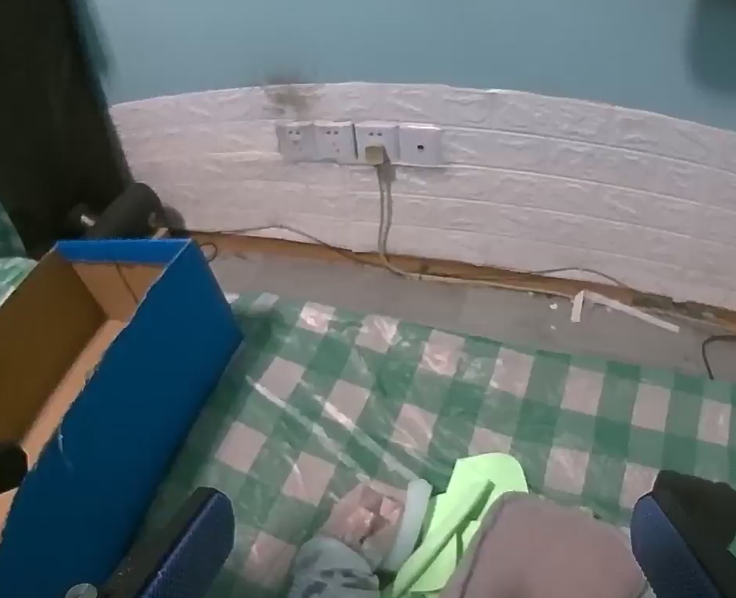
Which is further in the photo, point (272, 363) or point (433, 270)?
point (433, 270)

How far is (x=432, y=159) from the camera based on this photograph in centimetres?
85.7

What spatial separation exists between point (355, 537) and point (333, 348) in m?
0.173

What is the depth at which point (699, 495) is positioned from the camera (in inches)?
9.40

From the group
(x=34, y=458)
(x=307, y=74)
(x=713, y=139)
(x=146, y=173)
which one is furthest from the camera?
(x=146, y=173)

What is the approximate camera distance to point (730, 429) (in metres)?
0.301

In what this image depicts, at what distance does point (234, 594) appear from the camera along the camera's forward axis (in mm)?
273

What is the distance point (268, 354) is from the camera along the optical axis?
0.408 meters

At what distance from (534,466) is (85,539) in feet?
1.059

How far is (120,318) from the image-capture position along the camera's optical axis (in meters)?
0.490

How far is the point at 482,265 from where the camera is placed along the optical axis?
981 mm

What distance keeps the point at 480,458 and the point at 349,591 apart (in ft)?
0.468

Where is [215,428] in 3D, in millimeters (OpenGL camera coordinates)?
(-122, -98, -359)

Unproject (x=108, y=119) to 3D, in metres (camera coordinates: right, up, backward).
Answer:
(-0.659, 0.462, -1.039)

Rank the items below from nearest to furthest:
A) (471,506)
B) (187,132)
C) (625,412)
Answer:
(471,506), (625,412), (187,132)

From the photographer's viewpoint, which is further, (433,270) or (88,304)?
(433,270)

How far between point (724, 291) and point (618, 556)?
81.1 centimetres

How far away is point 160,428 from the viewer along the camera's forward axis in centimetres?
32.9

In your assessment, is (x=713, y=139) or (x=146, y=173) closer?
(x=713, y=139)

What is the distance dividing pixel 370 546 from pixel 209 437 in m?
0.155

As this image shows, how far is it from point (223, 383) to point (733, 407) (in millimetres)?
424

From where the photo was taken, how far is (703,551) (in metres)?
0.064

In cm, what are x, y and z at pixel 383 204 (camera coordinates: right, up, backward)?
(2.9, 18.9, -96.6)
